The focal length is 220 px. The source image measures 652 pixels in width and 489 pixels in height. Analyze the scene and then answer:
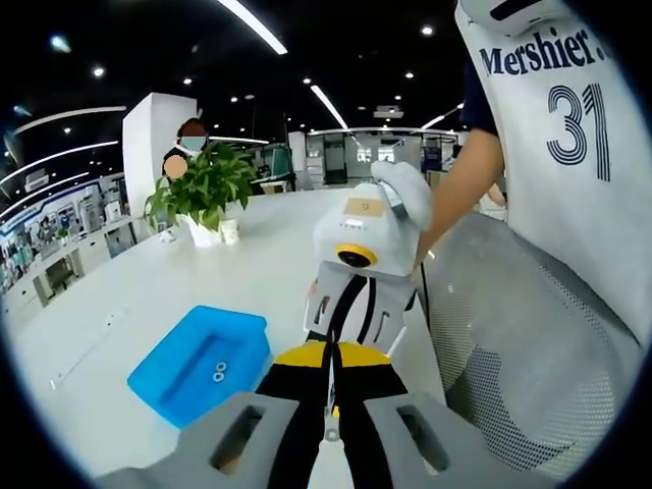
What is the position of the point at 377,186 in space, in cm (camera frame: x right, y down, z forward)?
(3.2, -3.9, 13.7)

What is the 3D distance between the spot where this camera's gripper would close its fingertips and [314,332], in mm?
61

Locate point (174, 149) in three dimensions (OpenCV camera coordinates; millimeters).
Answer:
(-1151, -712, 1167)

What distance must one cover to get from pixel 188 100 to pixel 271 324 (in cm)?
399.2

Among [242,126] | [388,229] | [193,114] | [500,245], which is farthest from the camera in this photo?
[242,126]

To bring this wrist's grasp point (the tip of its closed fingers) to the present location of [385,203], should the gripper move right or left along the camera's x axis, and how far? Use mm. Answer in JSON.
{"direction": "right", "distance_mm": 31}

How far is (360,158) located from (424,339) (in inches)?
213.01

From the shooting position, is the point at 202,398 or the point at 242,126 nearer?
the point at 202,398

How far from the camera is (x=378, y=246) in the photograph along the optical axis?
124 mm

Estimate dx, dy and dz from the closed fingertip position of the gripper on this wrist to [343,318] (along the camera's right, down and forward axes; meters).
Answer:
(0.009, 0.005, 0.063)

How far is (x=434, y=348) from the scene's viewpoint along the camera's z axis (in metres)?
0.234

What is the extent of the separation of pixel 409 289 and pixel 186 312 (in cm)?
37.4

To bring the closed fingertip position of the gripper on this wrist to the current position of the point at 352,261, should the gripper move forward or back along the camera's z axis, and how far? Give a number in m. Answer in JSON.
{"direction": "forward", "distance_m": 0.024}

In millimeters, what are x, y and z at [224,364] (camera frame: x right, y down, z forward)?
(-135, 153, 220)

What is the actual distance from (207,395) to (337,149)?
217.60 inches

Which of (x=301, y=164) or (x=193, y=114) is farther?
(x=301, y=164)

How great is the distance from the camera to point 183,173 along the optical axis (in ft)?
1.732

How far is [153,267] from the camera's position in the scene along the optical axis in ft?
1.660

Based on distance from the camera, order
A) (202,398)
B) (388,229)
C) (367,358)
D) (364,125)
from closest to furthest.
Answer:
1. (367,358)
2. (388,229)
3. (202,398)
4. (364,125)

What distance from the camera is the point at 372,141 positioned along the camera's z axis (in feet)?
16.158

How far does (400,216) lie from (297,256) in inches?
16.34

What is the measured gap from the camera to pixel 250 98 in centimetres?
326.0

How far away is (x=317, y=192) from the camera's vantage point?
1632mm

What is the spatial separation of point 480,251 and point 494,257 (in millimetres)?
28

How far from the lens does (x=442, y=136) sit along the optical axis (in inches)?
185.30

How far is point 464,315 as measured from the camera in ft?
0.805

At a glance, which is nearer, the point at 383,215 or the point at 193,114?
the point at 383,215
